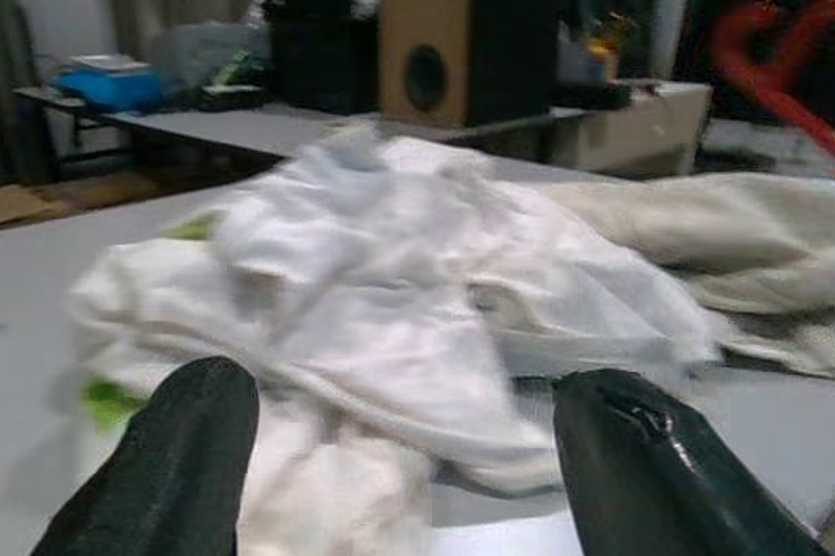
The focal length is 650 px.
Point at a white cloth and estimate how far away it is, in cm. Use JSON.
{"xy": [383, 281], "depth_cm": 36.5}
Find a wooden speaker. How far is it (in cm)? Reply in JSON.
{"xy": [467, 29], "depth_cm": 103.6}
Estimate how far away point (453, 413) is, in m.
0.30
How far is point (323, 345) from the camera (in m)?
0.33
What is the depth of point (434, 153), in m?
0.47
